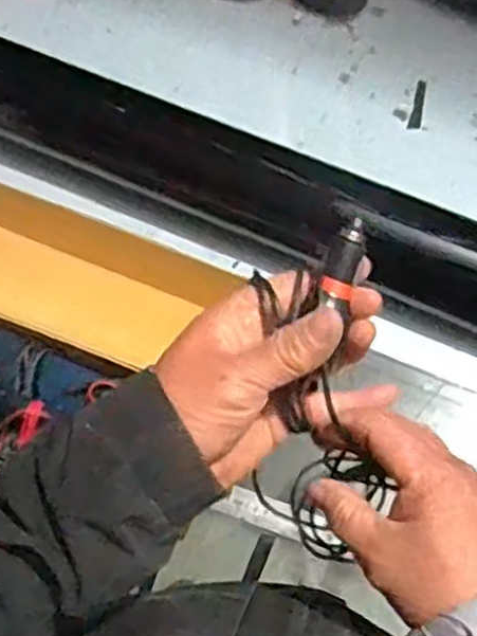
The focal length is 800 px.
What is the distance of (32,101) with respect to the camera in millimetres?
1058

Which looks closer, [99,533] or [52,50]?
[99,533]

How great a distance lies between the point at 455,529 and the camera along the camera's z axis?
1.259 feet

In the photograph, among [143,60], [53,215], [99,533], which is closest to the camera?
[99,533]

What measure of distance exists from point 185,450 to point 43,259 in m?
0.501

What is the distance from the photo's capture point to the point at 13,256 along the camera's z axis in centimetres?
86.2

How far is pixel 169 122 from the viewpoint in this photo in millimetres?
1037

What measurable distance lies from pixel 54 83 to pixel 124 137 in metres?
0.103

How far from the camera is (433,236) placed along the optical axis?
0.929 meters

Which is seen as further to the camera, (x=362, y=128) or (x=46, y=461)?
(x=362, y=128)

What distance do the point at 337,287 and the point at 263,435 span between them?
0.300 feet

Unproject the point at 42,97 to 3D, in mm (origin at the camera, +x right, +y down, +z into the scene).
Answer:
(-241, -273, 1055)

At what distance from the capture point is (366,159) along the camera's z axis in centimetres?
92.9

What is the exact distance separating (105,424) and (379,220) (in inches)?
24.08

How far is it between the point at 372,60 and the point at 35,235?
0.442 meters

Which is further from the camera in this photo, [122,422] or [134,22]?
[134,22]

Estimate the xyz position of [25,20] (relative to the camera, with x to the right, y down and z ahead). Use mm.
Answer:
(-252, -356, 1025)

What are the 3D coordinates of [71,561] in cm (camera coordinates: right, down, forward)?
(-8.1, 11.9, 39.2)

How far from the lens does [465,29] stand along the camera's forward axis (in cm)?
96.5

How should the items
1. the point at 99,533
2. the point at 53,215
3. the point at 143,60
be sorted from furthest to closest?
the point at 143,60
the point at 53,215
the point at 99,533

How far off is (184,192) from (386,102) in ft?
0.931

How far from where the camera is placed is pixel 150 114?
1.041 meters

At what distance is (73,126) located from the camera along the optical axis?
3.493ft
